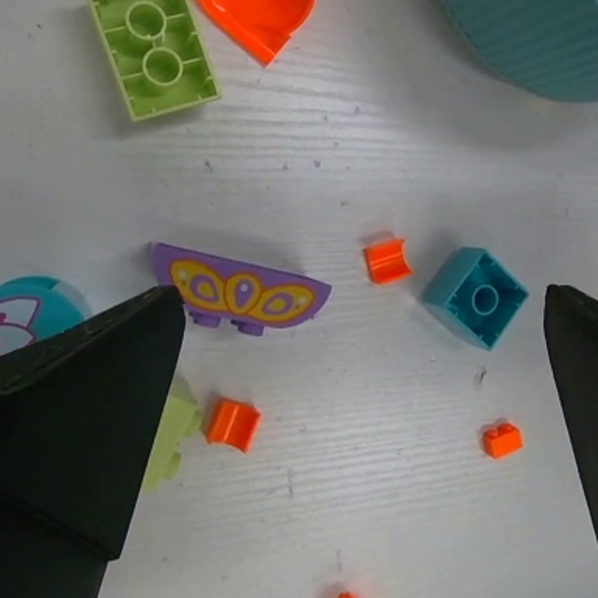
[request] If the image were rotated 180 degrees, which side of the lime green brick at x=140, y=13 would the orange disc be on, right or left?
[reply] left
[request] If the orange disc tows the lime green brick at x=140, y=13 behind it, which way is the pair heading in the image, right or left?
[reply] right
